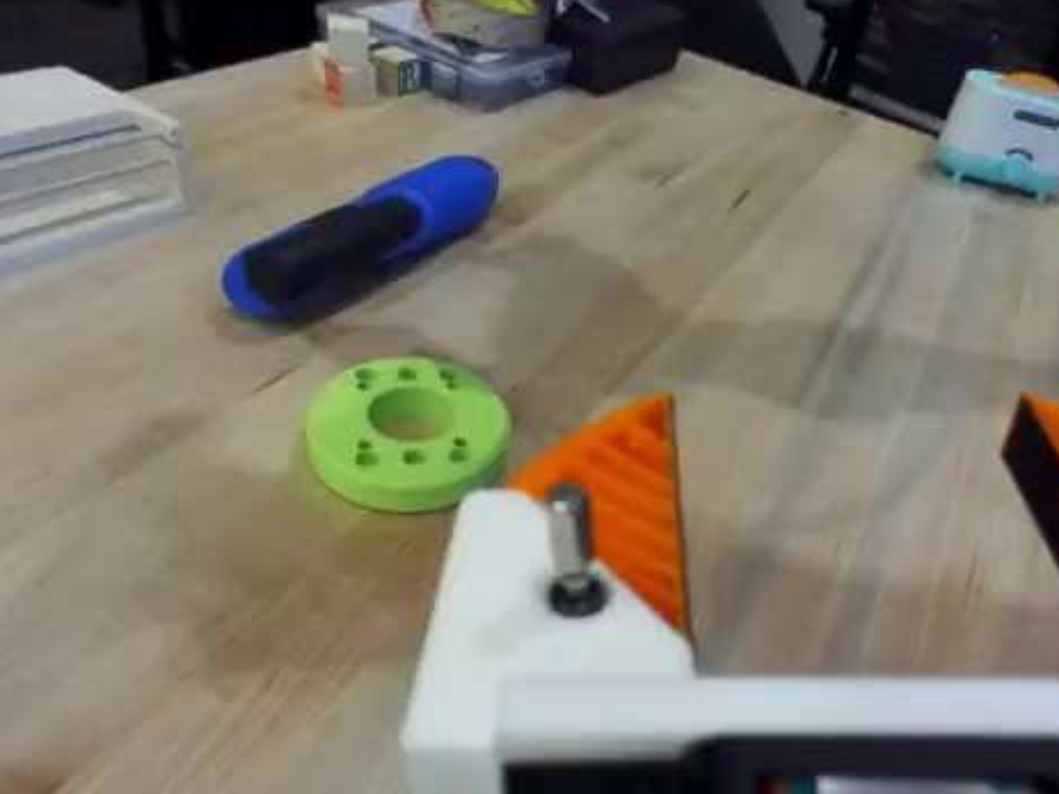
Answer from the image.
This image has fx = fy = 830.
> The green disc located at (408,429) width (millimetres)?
86 mm
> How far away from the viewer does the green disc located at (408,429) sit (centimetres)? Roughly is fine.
39 cm
